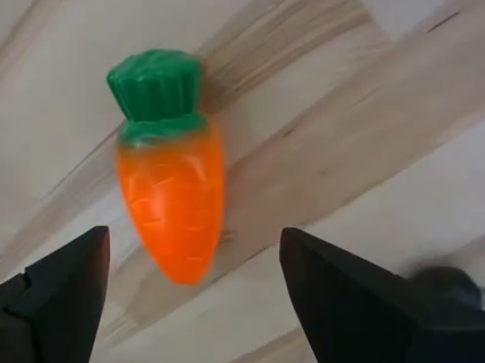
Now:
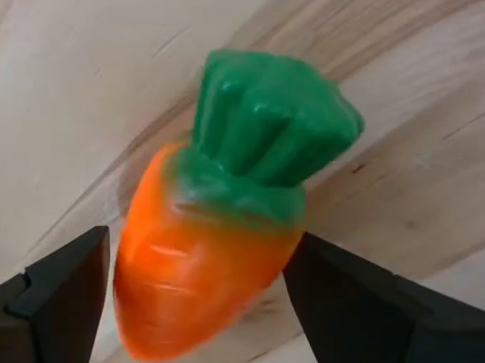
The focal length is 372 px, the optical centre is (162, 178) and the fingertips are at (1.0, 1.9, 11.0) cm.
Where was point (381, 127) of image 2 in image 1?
[301, 105]
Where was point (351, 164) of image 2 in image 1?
[283, 130]
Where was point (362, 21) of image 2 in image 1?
[288, 35]
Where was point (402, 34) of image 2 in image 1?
[311, 46]
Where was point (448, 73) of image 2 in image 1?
[341, 70]
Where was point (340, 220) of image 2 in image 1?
[277, 171]
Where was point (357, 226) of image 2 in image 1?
[288, 175]
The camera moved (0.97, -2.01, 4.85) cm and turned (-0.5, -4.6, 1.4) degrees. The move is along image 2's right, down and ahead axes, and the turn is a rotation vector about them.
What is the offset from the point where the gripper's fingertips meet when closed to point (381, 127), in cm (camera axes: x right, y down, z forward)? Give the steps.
Match in image 1: (301, 105)
Lens distortion: small
Corrected for the turn = (301, 105) rotated by (0.5, 4.6, -1.4) degrees = (334, 95)
Parallax in x = 334 - 381 = -47 px
Pixels from centre = 334 - 162 = 172 px
Depth = (focal length × move right - pixels from centre × move ahead) / parallax = (372 × 0.97 - 172 × 4.85) / (-47) = (360.84 - 834.2) / (-47) = -473.36 / (-47) = 10.1 cm
Right of the camera = (x - centre x) × depth / focal length = (381 - 162) × 10.1 / 372 = 5.9 cm
Down from the camera = (y - centre y) × depth / focal length = (127 - 178) × 10.1 / 372 = -1.4 cm
Offset = (right, down, depth) - fingertips = (5.9, -1.4, 10.1) - (1.0, 1.9, 11.0) = (4.9, -3.3, -0.9) cm
Between the fingers? no
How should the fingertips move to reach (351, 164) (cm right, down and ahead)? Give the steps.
Match in image 1: (283, 130)
Lens distortion: small
Corrected for the turn = (283, 130) rotated by (0.5, 4.6, -1.4) degrees = (316, 122)
Parallax in y = 122 - 164 = -42 px
Pixels from centre = 122 - 178 = -56 px
Depth = (focal length × move down - pixels from centre × move ahead) / parallax = (372 × (-2.01) - (-56) × 4.85) / (-42) = (-747.72 - (-271.6)) / (-42) = -476.12 / (-42) = 11.3 cm
Right of the camera = (x - centre x) × depth / focal length = (351 - 162) × 11.3 / 372 = 5.7 cm
Down from the camera = (y - centre y) × depth / focal length = (164 - 178) × 11.3 / 372 = -0.4 cm
Offset = (right, down, depth) - fingertips = (5.7, -0.4, 11.3) - (1.0, 1.9, 11.0) = (4.7, -2.3, 0.3) cm
Between the fingers? no
